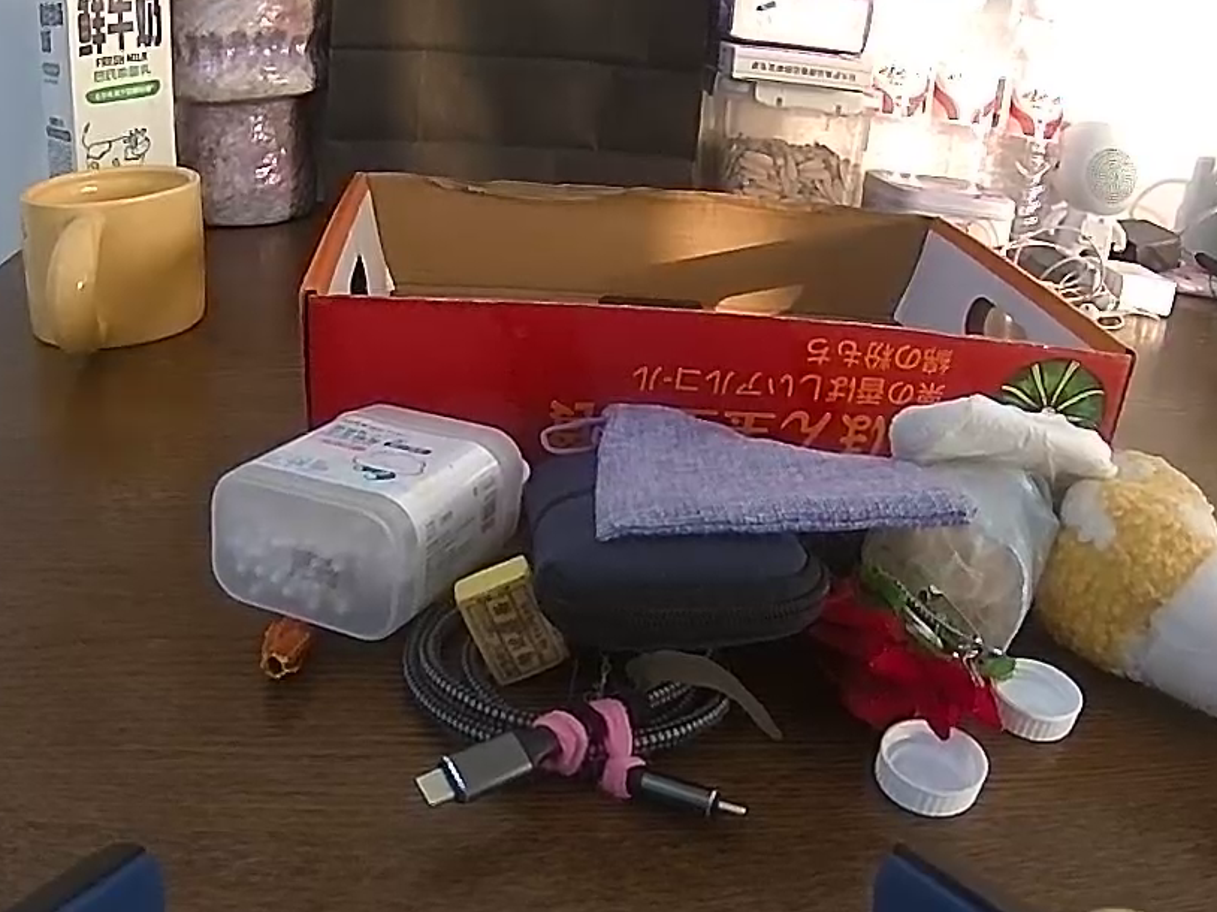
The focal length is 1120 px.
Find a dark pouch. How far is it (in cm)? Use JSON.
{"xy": [689, 589], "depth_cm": 26.4}
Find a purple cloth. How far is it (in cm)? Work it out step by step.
Pixel: (664, 482)
Edge pixels: (596, 473), (898, 461)
Size in pixels = √((898 - 596)² + (473 - 461)²) = 302 px
Actual size ≈ 9.0 cm
Depth = focal length · actual size / size in pixels = 1120 · 9.0 / 302 = 33.4 cm
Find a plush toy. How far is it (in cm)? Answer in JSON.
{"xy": [1145, 589], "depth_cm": 30.2}
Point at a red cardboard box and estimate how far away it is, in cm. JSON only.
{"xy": [524, 307], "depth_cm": 38.2}
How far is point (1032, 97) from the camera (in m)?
0.773
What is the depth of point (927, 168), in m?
0.803
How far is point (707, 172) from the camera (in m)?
0.751
